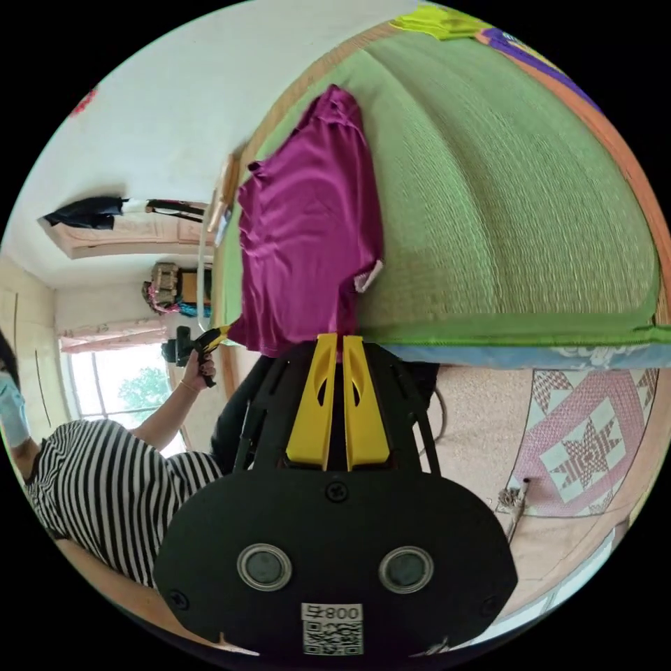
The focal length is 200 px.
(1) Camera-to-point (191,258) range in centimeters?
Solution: 229.4 cm
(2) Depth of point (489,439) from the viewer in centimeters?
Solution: 59.3 cm
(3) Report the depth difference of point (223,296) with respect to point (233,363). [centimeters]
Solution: -277.7 cm
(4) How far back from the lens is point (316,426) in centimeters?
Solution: 6.9 cm
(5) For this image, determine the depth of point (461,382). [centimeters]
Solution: 69.3 cm
